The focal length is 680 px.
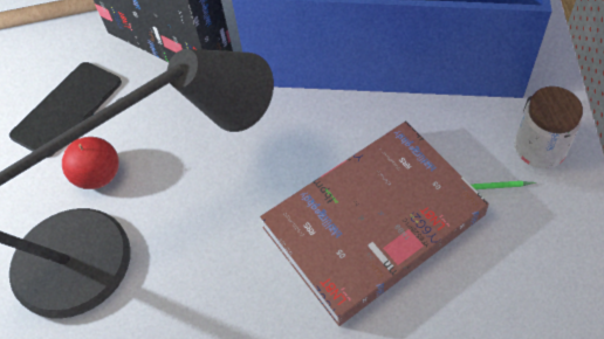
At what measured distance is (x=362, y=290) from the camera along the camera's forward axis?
0.756m

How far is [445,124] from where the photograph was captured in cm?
89.7

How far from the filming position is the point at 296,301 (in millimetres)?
787

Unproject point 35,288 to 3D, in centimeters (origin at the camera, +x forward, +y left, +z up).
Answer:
(80.0, 29.4, -13.1)

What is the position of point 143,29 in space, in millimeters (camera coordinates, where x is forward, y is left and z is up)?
(947, 216, 192)

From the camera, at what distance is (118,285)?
31.81 inches

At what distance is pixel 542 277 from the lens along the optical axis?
2.551ft

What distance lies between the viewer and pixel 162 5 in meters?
0.865

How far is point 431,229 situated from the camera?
0.787 m

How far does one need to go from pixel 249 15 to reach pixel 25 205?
0.362 metres

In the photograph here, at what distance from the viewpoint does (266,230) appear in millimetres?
834

